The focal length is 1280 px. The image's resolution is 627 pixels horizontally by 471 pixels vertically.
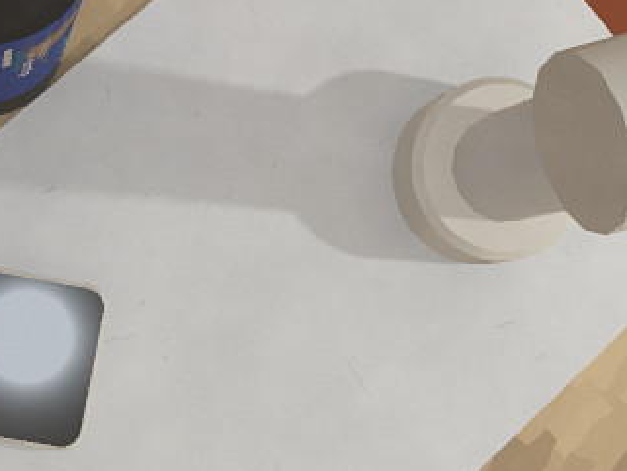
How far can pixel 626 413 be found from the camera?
629 millimetres

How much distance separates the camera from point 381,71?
60.6cm

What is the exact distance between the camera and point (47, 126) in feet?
1.85

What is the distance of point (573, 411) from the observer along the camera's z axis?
0.62 meters

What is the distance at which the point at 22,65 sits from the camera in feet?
1.52
